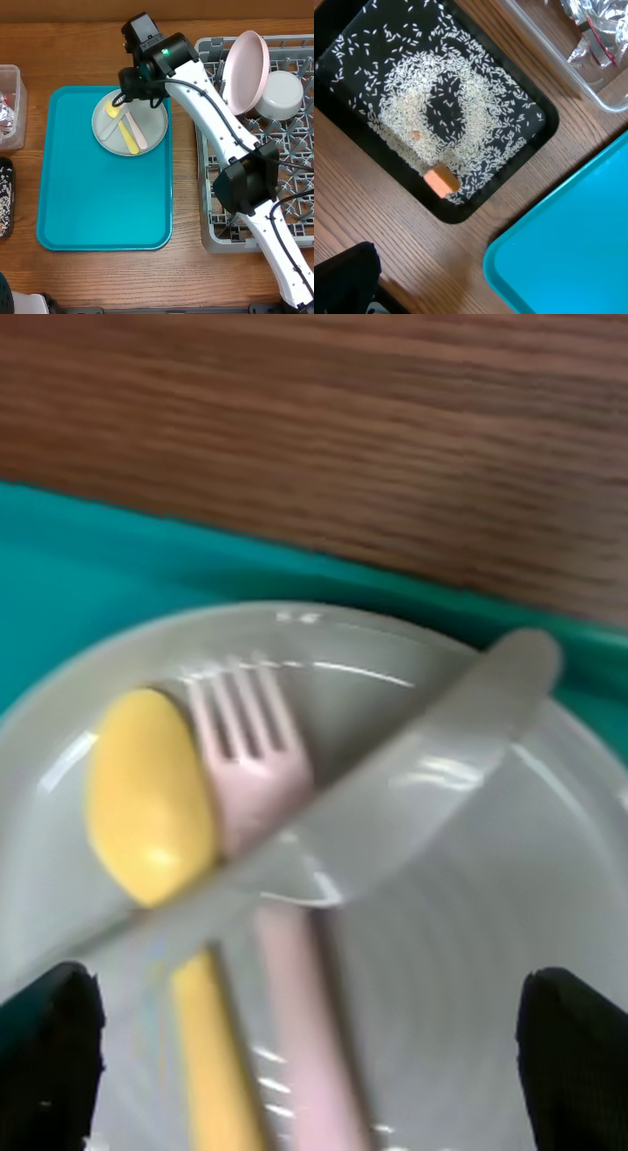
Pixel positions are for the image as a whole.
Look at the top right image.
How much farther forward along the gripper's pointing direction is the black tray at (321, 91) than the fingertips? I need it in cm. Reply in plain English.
Counting only the direction the gripper points, the black tray at (321, 91) is ahead of the jaw tips by 26 cm.
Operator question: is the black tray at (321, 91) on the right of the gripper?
No.
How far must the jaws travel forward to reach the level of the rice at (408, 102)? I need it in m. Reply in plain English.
Measured along the approach axis, the fingertips are short of the rice at (408, 102) by 0.27 m.
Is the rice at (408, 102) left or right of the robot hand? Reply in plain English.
With respect to the fingers, the rice at (408, 102) is located on the left.
